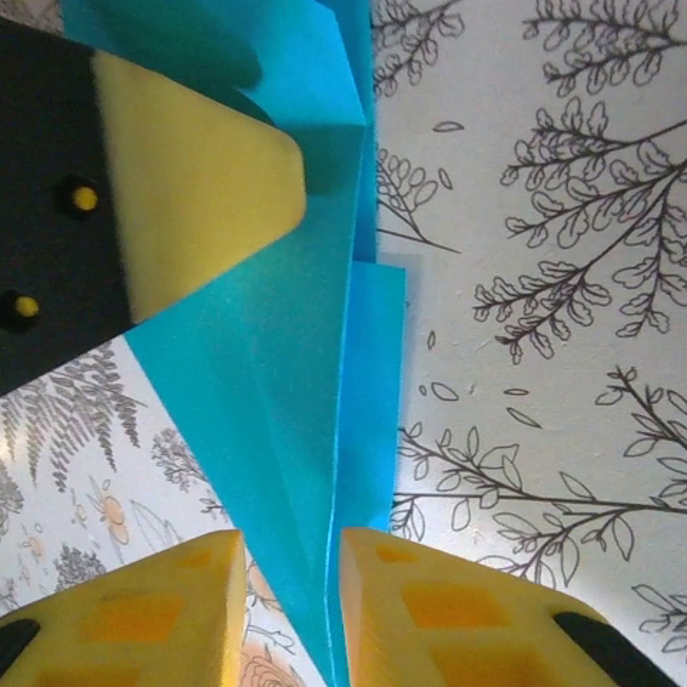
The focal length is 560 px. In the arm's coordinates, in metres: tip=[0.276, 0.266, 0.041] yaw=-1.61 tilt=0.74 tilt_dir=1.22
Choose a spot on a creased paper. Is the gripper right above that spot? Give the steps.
Creased paper: at (268, 372)
Spot straight below the gripper: (379, 494)
Offset right in the picture ≈ -0.027 m
Offset up in the picture ≈ 0.022 m
Picture right, in the arm's axes = (cos(yaw), sin(yaw)) = (cos(-1.61), sin(-1.61)) = (-0.039, -0.999)
Picture up, in the arm's axes = (-sin(yaw), cos(yaw)) = (0.999, -0.039)
Move = offset right × picture right + offset up × picture up = -0.027 × (-0.039, -0.999) + 0.022 × (0.999, -0.039) = (0.023, 0.026) m
New position = tip + move = (0.276, 0.266) + (0.023, 0.026) = (0.299, 0.292) m
Distance to move = √(0.023² + 0.026²) = 0.035 m
Lined up (within 0.02 m)? 0.035 ≥ 0.02, so no
